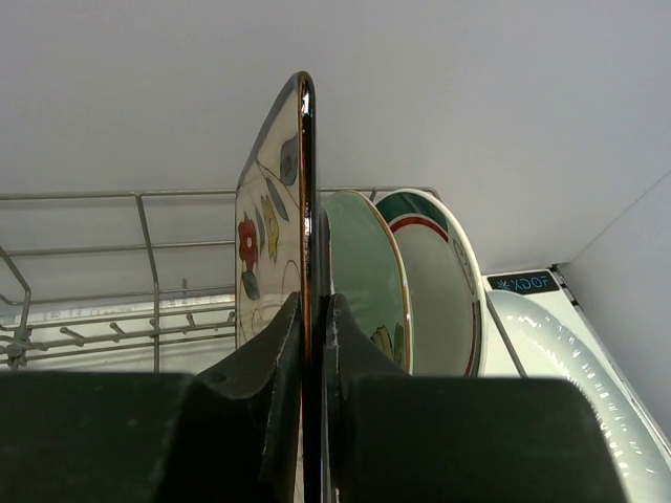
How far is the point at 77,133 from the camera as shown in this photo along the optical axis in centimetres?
26.5

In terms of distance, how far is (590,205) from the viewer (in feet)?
1.646

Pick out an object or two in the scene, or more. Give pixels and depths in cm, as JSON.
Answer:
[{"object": "cream floral plate", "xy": [275, 210], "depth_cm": 16.4}, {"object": "green-rimmed plate", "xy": [440, 283], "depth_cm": 29.5}, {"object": "mint plate", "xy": [362, 272], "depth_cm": 28.1}]

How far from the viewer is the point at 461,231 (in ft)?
0.863

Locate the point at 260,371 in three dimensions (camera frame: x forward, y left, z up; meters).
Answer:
(0.079, 0.014, -0.022)

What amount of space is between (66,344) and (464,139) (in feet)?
1.308

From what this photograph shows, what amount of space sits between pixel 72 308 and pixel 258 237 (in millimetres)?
297

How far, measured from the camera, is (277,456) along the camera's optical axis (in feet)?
0.264

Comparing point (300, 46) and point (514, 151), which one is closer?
point (300, 46)

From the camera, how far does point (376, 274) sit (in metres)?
0.265

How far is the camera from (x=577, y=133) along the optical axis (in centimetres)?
38.9

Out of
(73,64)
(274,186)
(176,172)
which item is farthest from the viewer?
(176,172)

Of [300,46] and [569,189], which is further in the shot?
[569,189]

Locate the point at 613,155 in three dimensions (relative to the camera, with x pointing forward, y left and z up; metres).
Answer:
(0.430, -0.294, 0.108)

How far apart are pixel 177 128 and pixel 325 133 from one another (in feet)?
0.353

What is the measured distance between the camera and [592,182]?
46.3 centimetres

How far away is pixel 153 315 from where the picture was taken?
0.402 m

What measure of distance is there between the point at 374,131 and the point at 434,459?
32.1cm
